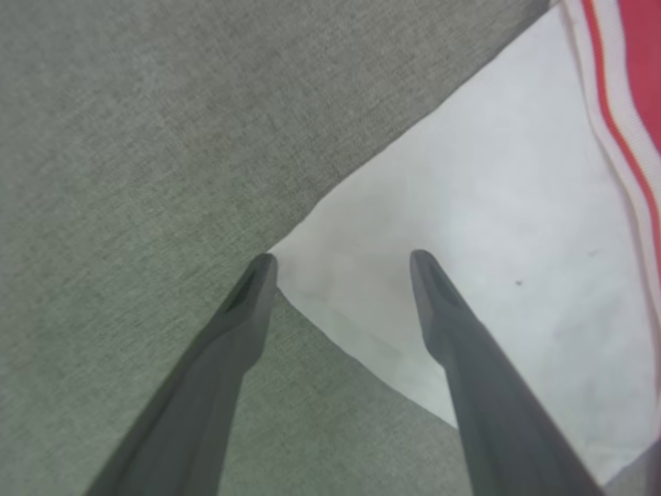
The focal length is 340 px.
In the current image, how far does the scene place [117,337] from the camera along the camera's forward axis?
0.377 feet

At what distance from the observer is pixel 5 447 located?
0.398 feet

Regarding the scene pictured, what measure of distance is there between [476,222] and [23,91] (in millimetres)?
153

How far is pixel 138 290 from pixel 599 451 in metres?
0.180

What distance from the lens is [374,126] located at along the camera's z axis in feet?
0.349

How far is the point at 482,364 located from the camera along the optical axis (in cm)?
6.4

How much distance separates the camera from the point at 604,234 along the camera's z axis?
0.109 metres

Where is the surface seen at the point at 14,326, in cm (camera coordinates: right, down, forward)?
(-10.4, 2.6, 11.6)

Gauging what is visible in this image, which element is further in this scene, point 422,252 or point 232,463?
point 232,463

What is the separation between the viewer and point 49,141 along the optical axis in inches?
4.35

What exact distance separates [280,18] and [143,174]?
6.6cm

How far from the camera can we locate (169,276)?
0.368 ft

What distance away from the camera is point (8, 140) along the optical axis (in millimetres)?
111

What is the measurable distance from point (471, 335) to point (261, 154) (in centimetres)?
8.0

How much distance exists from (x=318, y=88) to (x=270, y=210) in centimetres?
4.2

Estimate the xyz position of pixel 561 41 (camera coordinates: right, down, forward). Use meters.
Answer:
(0.077, -0.069, 0.101)

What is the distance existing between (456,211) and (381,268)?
0.031m

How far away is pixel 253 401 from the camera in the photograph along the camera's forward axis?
0.384 feet

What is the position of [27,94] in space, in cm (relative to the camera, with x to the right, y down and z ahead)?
(-9.8, -4.9, 11.0)
